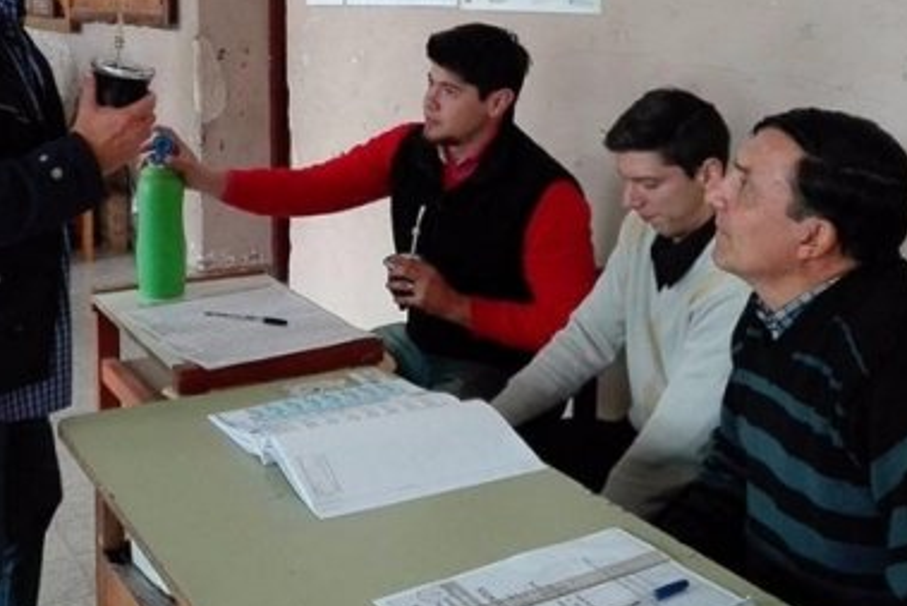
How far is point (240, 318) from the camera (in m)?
1.74
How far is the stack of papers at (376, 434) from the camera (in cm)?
122.1
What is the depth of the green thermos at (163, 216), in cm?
184.2
